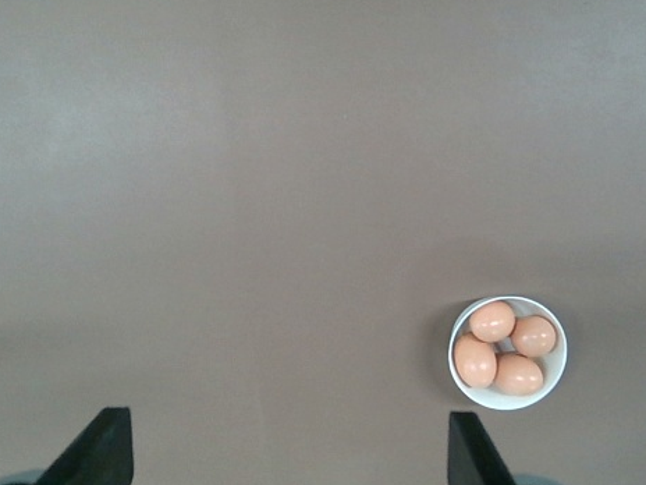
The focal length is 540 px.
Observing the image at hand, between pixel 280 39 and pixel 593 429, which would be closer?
pixel 280 39

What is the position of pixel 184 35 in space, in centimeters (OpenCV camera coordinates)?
(-14.1, -21.1, 54.4)

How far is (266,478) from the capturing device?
61.6 centimetres

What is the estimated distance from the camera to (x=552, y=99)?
54.0 cm

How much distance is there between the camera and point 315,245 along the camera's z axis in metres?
0.573

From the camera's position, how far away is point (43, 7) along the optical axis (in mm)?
546

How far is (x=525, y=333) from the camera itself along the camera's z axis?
535 millimetres

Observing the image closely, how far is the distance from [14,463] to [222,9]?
55.7cm

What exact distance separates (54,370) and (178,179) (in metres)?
0.259

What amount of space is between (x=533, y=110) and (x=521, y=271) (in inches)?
6.57

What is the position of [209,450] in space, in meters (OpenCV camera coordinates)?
(-0.128, 0.234, 0.614)

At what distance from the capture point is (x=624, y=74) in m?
0.533

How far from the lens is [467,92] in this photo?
0.542 meters

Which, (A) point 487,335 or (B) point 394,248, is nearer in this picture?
(A) point 487,335

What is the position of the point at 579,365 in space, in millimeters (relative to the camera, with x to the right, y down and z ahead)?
(279, 134, 581)

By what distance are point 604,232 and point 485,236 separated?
0.126 m

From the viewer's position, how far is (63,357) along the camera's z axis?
0.604 meters

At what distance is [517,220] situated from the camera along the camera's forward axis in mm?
561

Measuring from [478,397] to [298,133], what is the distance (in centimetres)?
32.6

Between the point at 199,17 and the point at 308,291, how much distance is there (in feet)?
1.000
